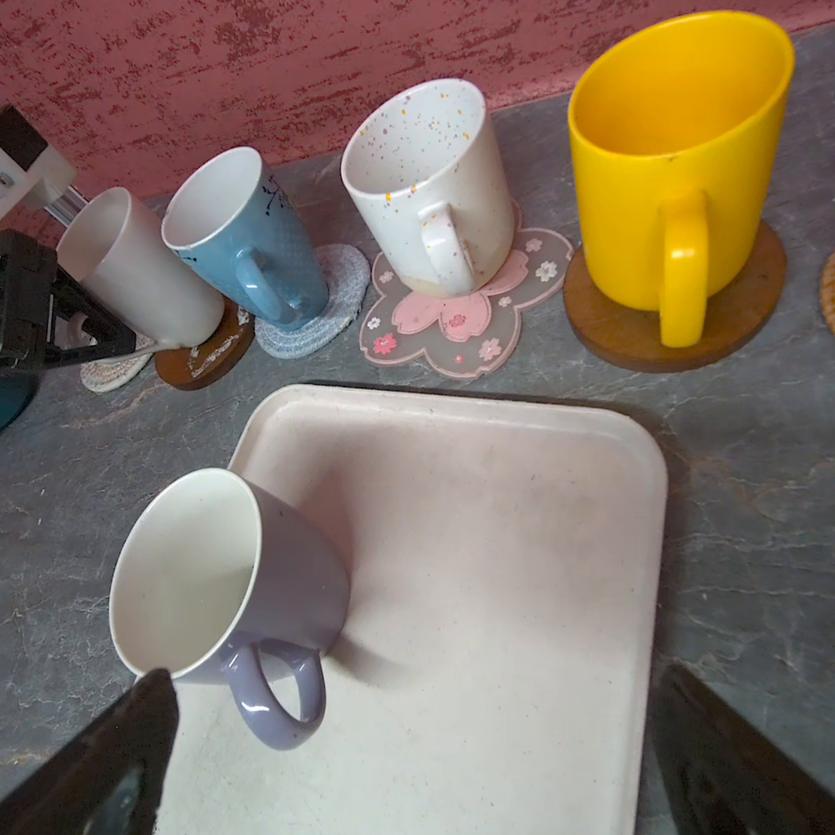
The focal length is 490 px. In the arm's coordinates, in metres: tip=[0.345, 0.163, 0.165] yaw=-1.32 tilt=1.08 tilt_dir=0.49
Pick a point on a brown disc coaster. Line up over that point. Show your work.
Brown disc coaster: pixel (210, 353)
Going straight down, the gripper lands at: (550, 733)
Error right in the picture ~ -0.242 m
Error up in the picture ~ 0.260 m
Picture right, in the arm's axes = (cos(yaw), sin(yaw)) = (cos(-1.32), sin(-1.32)) = (0.248, -0.969)
Picture up, in the arm's axes = (-sin(yaw), cos(yaw)) = (0.969, 0.248)
Move = error right * picture right + error up * picture up = -0.242 * (0.248, -0.969) + 0.260 * (0.969, 0.248) = (0.192, 0.299) m
Target = tip + move = (0.345, 0.163) + (0.192, 0.299) = (0.537, 0.462) m
Length of the move = sqrt(0.192**2 + 0.299**2) = 0.355 m
Lined up before the move (within 0.02 m)? 0.355 >= 0.02, so no
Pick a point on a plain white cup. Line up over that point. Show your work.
Plain white cup: pixel (142, 262)
Going straight down, the gripper lands at: (550, 733)
Error right in the picture ~ -0.220 m
Error up in the picture ~ 0.259 m
Picture right, in the arm's axes = (cos(yaw), sin(yaw)) = (cos(-1.32), sin(-1.32)) = (0.248, -0.969)
Picture up, in the arm's axes = (-sin(yaw), cos(yaw)) = (0.969, 0.248)
Move = error right * picture right + error up * picture up = -0.220 * (0.248, -0.969) + 0.259 * (0.969, 0.248) = (0.196, 0.277) m
Target = tip + move = (0.345, 0.163) + (0.196, 0.277) = (0.541, 0.440) m
Length of the move = sqrt(0.196**2 + 0.277**2) = 0.339 m
Lined up before the move (within 0.02 m)? 0.339 >= 0.02, so no
